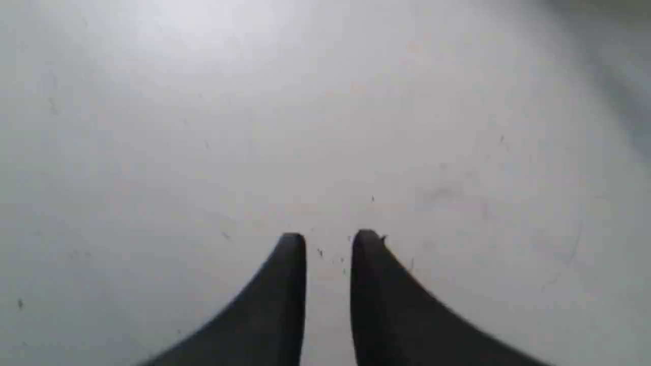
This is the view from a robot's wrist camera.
Q: How far into the scene is the point at (275, 44), counting from the camera? In meters, please.
A: about 0.246 m
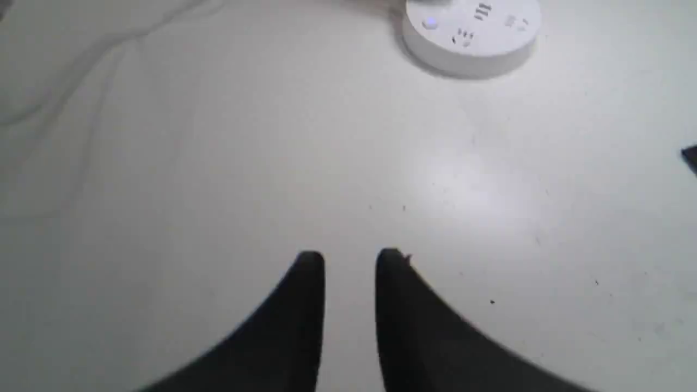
Q: How far into the scene is the point at (561, 91), counting from the camera? In meters, please.
A: about 0.501 m
